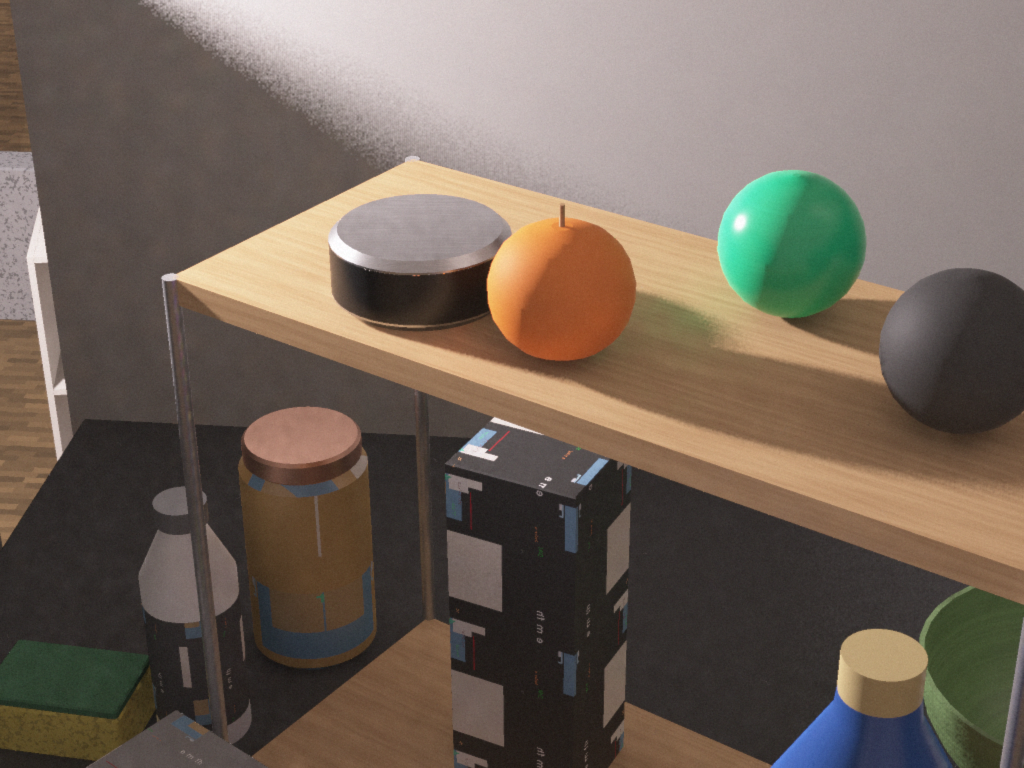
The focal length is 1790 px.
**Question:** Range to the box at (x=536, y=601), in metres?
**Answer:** The camera is 0.92 metres from the box at (x=536, y=601).

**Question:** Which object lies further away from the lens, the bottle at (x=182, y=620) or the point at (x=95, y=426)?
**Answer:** Farther: the point at (x=95, y=426)

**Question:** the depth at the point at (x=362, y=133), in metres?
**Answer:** Looks like 1.26 metres.

